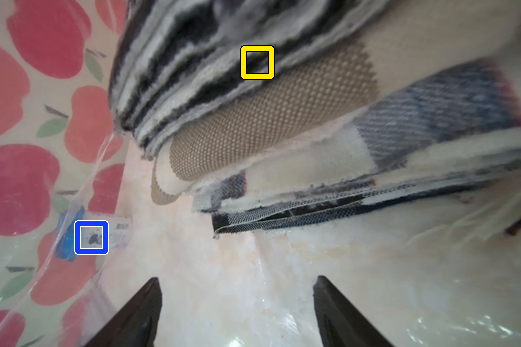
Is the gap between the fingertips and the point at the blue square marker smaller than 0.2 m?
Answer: no
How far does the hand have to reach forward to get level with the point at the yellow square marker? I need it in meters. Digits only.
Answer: 0.022
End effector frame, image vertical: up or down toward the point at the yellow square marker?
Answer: up
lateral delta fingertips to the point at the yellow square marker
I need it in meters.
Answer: right by 0.008
